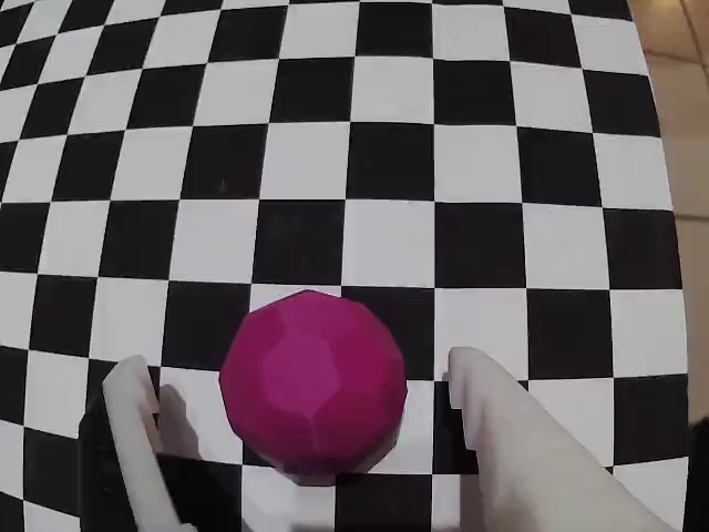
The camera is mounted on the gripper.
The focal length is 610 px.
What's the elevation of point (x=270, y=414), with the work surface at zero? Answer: 2.8 cm.
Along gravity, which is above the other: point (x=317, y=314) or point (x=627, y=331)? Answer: Point (x=317, y=314).
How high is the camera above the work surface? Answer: 12.8 cm.
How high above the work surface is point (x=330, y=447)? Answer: 2.6 cm.
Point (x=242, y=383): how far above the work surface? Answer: 2.6 cm.
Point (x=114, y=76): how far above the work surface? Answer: 0.0 cm.
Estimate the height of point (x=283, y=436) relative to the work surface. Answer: 2.7 cm.
